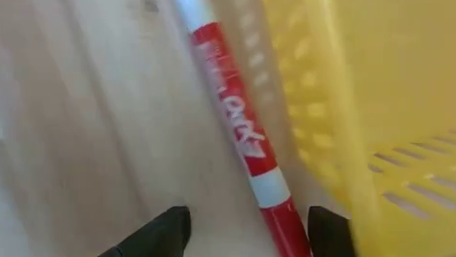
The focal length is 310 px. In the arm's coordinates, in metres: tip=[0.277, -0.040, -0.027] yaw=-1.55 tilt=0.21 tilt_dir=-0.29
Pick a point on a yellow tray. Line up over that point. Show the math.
Yellow tray: pixel (406, 132)
Where the gripper would land: (243, 215)
Offset right in the picture ~ 0.052 m
Offset up in the picture ~ 0.029 m
Picture right, in the arm's axes = (cos(yaw), sin(yaw)) = (cos(-1.55), sin(-1.55)) = (0.021, -1.000)
Picture up, in the arm's axes = (-sin(yaw), cos(yaw)) = (1.000, 0.021)
Move = offset right * picture right + offset up * picture up = 0.052 * (0.021, -1.000) + 0.029 * (1.000, 0.021) = (0.030, -0.051) m
Target = tip + move = (0.277, -0.040) + (0.030, -0.051) = (0.307, -0.091) m
Length of the move = sqrt(0.030**2 + (-0.051)**2) = 0.059 m
Lined up before the move (within 0.02 m)? 0.059 >= 0.02, so no
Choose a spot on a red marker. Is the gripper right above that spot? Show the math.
Red marker: pixel (256, 171)
Where the gripper would land: (243, 215)
Offset right in the picture ~ 0.000 m
Offset up in the picture ~ 0.018 m
Picture right, in the arm's axes = (cos(yaw), sin(yaw)) = (cos(-1.55), sin(-1.55)) = (0.021, -1.000)
Picture up, in the arm's axes = (-sin(yaw), cos(yaw)) = (1.000, 0.021)
Move = offset right * picture right + offset up * picture up = 0.000 * (0.021, -1.000) + 0.018 * (1.000, 0.021) = (0.018, 0.000) m
Target = tip + move = (0.277, -0.040) + (0.018, 0.000) = (0.295, -0.040) m
Length of the move = sqrt(0.018**2 + 0.000**2) = 0.018 m
Lined up (within 0.02 m)? 0.018 < 0.02, so yes
